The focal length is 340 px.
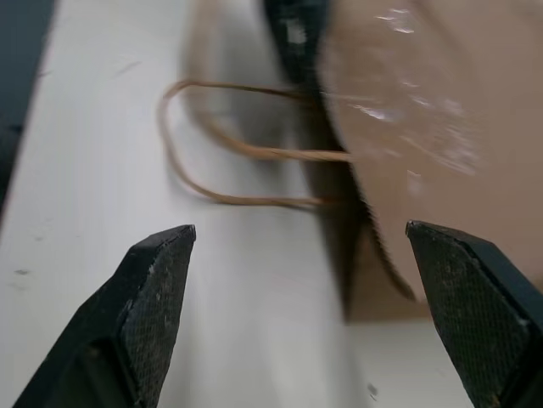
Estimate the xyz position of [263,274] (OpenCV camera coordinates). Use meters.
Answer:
(-0.002, 0.033, 0.161)

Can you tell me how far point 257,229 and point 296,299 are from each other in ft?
0.130

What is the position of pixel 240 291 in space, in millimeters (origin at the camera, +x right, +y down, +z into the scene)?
(-12, 39, 153)

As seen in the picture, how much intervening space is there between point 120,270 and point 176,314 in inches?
0.87

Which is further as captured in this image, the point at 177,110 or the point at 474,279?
the point at 177,110

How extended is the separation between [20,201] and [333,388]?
6.24 inches

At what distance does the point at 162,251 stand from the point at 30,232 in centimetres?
9.6

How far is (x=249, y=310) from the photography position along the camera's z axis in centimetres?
15.1

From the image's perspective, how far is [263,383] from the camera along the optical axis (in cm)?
13.9

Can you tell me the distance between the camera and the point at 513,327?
60mm

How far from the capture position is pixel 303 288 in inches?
6.49

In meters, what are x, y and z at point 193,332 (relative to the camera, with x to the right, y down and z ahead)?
(-0.031, 0.053, 0.139)

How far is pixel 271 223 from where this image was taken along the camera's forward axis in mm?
175

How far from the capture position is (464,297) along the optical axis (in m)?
0.074

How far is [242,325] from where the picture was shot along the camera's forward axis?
0.482ft

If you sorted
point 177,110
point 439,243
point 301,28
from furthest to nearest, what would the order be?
point 177,110 > point 301,28 > point 439,243

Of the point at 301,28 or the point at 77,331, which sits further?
the point at 301,28

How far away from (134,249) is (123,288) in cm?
1.3

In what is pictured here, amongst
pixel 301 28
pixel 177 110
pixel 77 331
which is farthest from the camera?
pixel 177 110

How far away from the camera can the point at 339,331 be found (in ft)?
0.526

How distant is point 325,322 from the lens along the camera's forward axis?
6.30 inches

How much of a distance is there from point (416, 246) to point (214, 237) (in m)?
0.094
